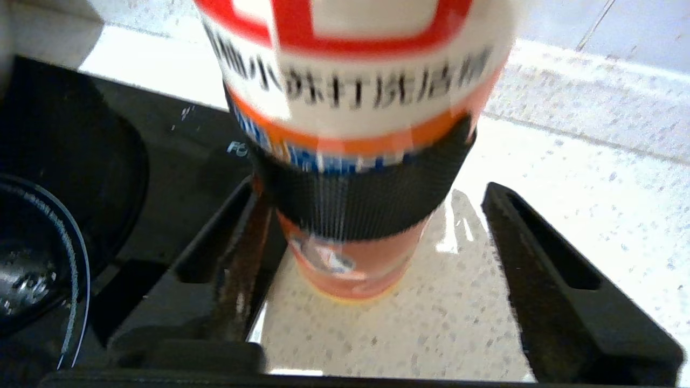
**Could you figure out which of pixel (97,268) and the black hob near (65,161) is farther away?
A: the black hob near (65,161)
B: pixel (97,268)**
A

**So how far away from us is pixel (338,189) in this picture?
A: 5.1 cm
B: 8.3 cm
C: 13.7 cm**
B

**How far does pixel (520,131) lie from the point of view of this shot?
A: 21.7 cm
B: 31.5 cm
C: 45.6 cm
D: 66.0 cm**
A

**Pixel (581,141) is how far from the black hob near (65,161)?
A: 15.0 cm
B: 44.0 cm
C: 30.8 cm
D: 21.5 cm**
C

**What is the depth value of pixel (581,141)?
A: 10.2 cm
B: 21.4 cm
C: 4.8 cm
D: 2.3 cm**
B

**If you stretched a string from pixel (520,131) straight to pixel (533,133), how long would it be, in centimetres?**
0.8 cm

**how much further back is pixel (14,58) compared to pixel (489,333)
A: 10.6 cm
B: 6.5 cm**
B

